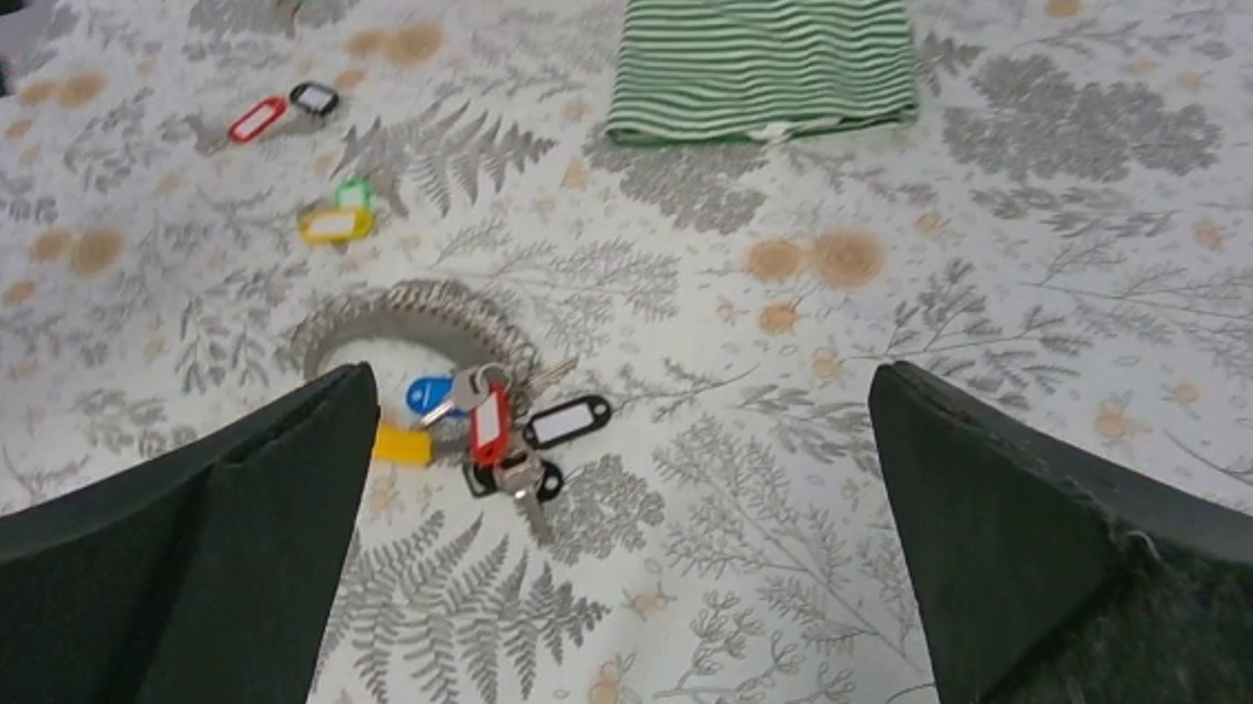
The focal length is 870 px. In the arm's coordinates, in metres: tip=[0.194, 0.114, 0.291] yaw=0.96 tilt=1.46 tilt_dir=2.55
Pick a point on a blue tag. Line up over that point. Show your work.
Blue tag: at (428, 395)
Where the gripper would land: (736, 669)
Gap right in the picture ≈ -0.161 m
Gap up in the picture ≈ 0.144 m
Picture right, in the arm's axes = (cos(yaw), sin(yaw)) = (cos(0.96), sin(0.96)) = (0.574, 0.819)
Picture up, in the arm's axes = (-sin(yaw), cos(yaw)) = (-0.819, 0.574)
Move = gap right × picture right + gap up × picture up = -0.161 × (0.574, 0.819) + 0.144 × (-0.819, 0.574) = (-0.210, -0.049) m
Goal = tip + move = (0.194, 0.114) + (-0.210, -0.049) = (-0.016, 0.065) m
Length of the move = √((-0.210)² + (-0.049)²) = 0.216 m
Lined up already (within 0.02 m)? 0.216 ≥ 0.02, so no
